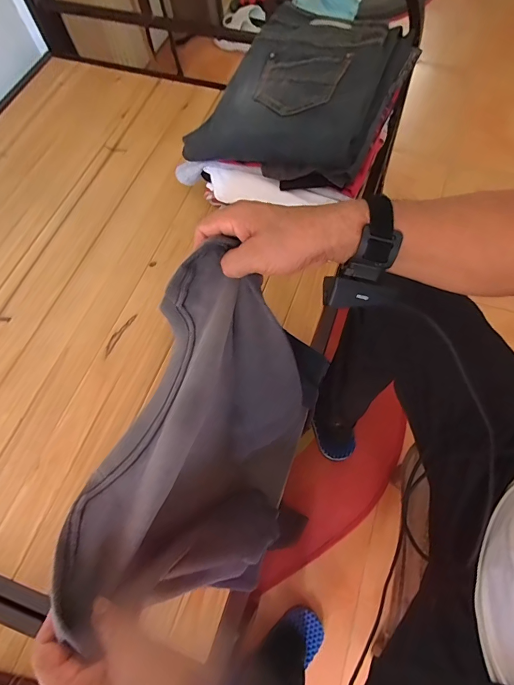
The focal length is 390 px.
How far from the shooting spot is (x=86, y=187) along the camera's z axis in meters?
0.744

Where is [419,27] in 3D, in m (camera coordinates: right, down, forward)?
(0.262, -0.503, 0.629)

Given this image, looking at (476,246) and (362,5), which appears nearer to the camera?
(476,246)

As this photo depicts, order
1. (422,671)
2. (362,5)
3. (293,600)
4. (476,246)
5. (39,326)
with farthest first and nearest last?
1. (362,5)
2. (293,600)
3. (39,326)
4. (422,671)
5. (476,246)

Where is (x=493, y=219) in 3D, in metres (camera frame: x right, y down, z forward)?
(0.201, -0.103, 0.319)

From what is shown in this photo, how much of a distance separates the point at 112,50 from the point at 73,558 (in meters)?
1.496

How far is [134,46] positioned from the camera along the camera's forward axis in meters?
1.297

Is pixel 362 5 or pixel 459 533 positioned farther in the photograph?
pixel 362 5

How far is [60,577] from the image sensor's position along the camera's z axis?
0.293 meters

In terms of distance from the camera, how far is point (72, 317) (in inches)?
24.51

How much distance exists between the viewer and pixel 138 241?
67.5 centimetres

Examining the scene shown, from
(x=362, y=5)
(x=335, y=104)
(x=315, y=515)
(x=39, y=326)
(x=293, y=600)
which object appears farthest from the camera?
(x=362, y=5)

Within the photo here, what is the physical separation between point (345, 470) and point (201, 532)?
0.544 metres

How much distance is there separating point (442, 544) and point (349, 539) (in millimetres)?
418

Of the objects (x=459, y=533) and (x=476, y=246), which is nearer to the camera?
(x=476, y=246)

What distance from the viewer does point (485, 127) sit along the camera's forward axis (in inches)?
50.43

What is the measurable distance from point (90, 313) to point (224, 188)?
28.2cm

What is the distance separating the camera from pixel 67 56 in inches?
36.75

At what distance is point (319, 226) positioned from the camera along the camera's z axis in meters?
0.324

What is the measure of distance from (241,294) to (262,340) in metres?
0.054

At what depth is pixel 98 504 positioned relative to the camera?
0.333 metres

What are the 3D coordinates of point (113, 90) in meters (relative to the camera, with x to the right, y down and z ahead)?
(-0.295, -0.520, 0.855)

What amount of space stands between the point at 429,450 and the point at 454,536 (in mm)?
115
